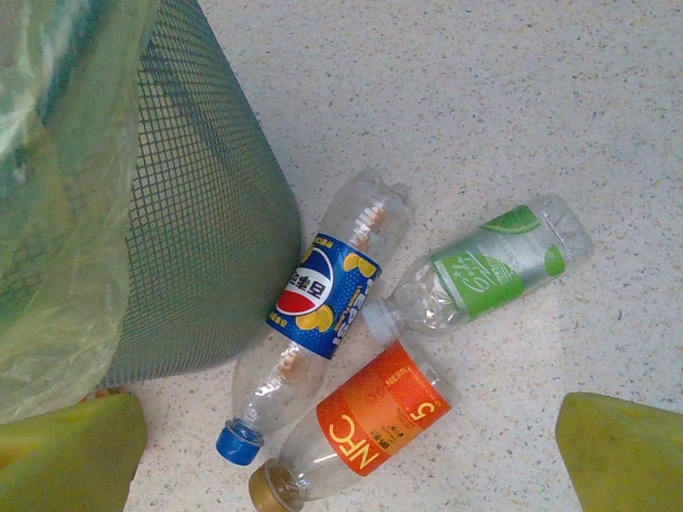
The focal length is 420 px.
lateral gap from the jaws to the blue-label bottle at (320, 293):
Left by 0.7 in
wrist-cam TCP alignment to the orange-label bottle at (379, 421):
Right by 0.8 in, down by 5.3 in
the green-label bottle at (496, 267) horizontal side vs hand:
Right
the green-label bottle at (496, 267) axial distance ahead of gripper:
7.1 in
